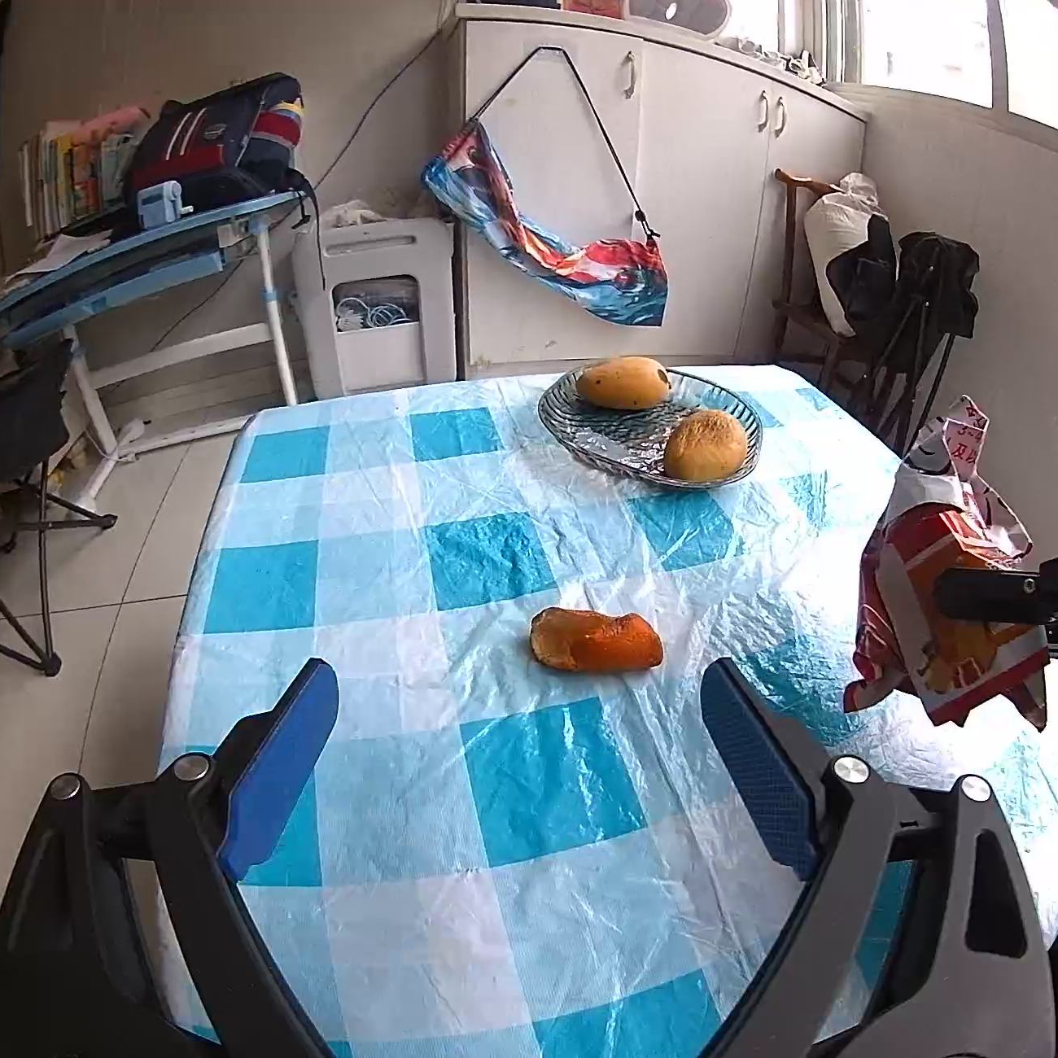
To make the orange peel's bounding box enclose the flyer as well, do you extend it on the right or left side?
[a] right [b] left
Answer: a
In the camera image, which way does the gripper travel when it goes straight from the flyer over to the orange peel: left or right?
[a] left [b] right
Answer: a
Is the claim 'the flyer is nearer the camera than the orange peel' true?
[a] yes [b] no
Answer: a
Say the backpack seen at column 218, row 146 is blown rightward. Does it drift toward the edge or the middle of the image?
[a] the edge [b] the middle
Answer: b
Consider two claims. First: the flyer is farther from the lens than the orange peel. Second: the orange peel is farther from the lens than the flyer. Which one is wrong, the first claim or the second claim?
[a] the second claim [b] the first claim
Answer: b
